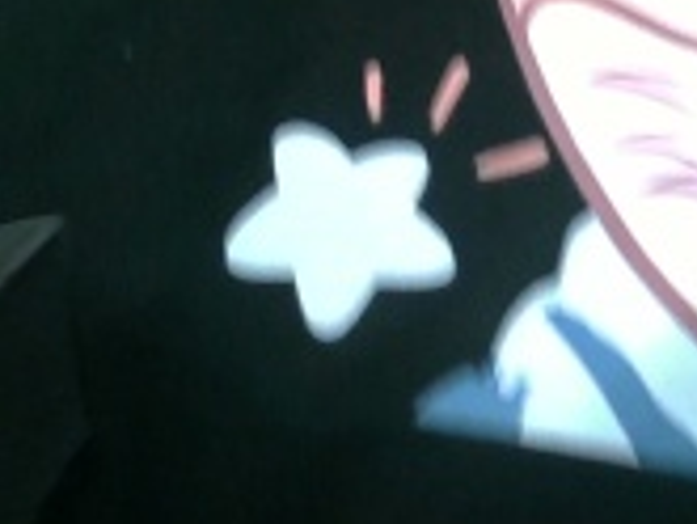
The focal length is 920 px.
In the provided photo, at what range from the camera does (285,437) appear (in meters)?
0.09

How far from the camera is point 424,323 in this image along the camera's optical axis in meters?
0.09

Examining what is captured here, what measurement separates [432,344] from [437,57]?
1.28 inches

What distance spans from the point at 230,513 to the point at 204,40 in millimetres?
51

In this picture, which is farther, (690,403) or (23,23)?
(23,23)

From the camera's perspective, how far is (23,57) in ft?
0.34

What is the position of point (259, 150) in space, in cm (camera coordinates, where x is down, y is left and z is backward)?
(-1.2, 0.9, -10.0)

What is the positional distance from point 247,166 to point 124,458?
32 mm

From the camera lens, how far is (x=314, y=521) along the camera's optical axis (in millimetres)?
87

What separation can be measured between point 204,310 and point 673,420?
0.05 metres

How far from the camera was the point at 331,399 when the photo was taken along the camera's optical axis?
9.1cm

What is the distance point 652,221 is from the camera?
0.09 m

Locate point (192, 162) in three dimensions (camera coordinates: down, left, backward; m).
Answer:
(-0.011, 0.017, -0.100)

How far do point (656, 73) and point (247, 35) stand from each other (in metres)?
0.05

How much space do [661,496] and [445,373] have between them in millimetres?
23

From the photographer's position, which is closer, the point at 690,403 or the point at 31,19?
the point at 690,403

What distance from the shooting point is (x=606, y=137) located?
95mm

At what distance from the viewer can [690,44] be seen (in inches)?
3.85

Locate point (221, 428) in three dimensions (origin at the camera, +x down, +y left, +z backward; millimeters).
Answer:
(16, 12, -90)

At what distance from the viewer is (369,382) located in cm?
9.1
